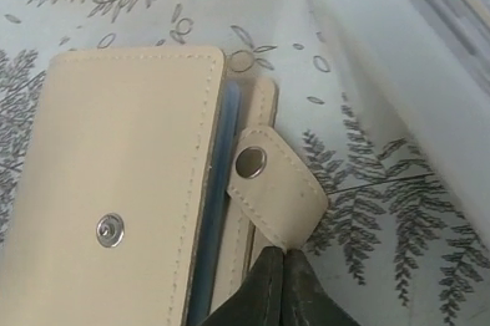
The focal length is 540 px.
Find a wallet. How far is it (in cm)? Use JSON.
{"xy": [166, 184], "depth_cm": 13.8}
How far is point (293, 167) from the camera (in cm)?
14.6
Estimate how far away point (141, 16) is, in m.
0.19
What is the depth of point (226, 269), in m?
0.15
